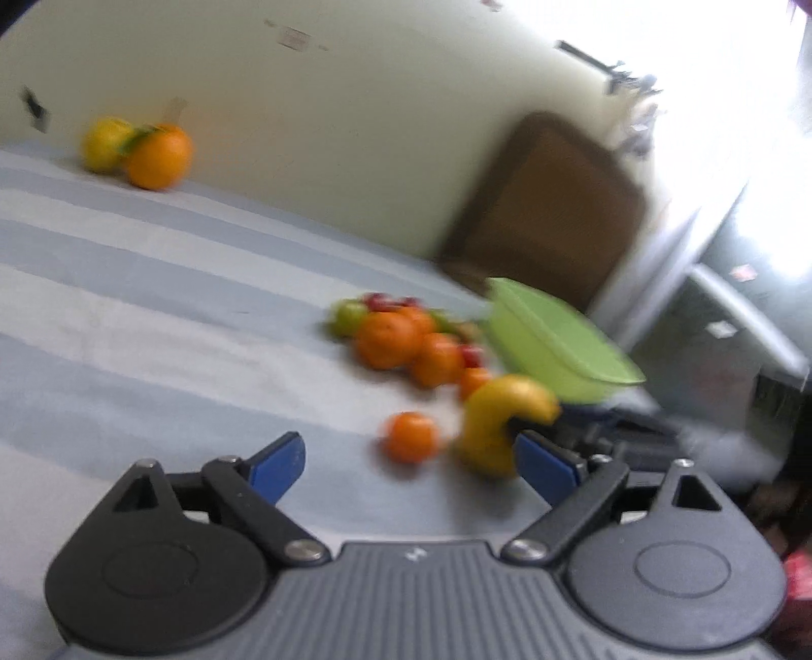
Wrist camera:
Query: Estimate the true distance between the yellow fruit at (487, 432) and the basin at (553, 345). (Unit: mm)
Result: 137
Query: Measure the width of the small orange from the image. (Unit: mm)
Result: 34
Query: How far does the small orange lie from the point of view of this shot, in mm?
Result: 205
